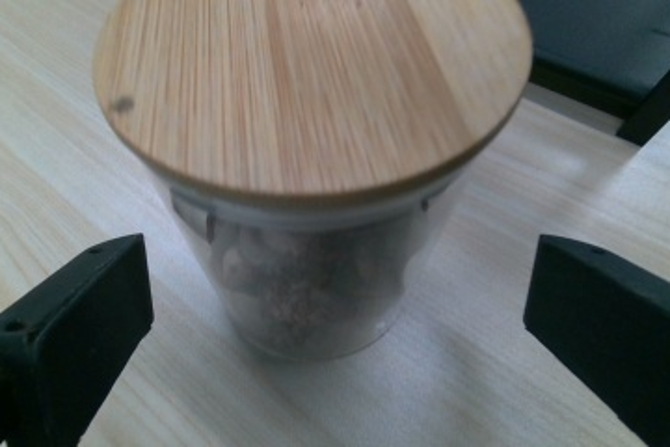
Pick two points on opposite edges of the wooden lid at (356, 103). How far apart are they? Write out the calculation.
Physical span ~ 5.7 cm
Endpoints: (99, 103), (516, 103)
Span in the image = 516 - 99 = 417 px
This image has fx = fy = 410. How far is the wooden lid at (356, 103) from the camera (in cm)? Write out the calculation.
Distance from the camera = focal length * physical span / span in the image = 410 * 5.7 / 417 = 5.6 cm
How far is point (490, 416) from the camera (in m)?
0.112
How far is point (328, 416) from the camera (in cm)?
11.4
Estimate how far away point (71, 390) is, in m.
0.063
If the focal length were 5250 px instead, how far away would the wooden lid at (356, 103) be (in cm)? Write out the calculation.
Distance from the camera = focal length * physical span / span in the image = 5250 * 5.7 / 417 = 71.8 cm
